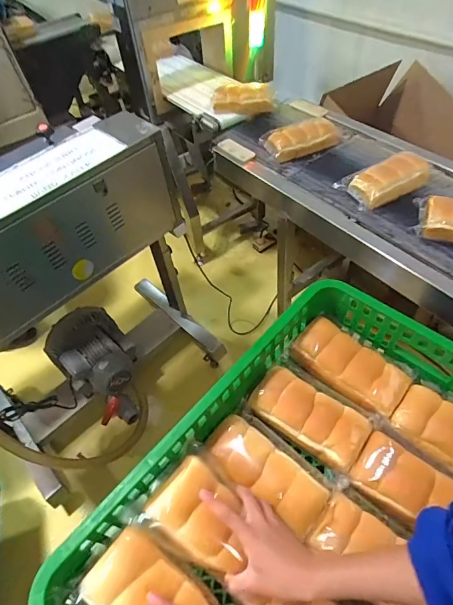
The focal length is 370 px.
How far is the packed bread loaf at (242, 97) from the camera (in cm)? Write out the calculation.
Edges: (211, 100), (274, 98)
Actual size ≈ 22.2 cm
Size in pixels = sqrt((274 - 211)^2 + (100 - 98)^2) = 63 px
Distance = focal length * actual size / size in pixels = 370 * 22.2 / 63 = 130.4 cm
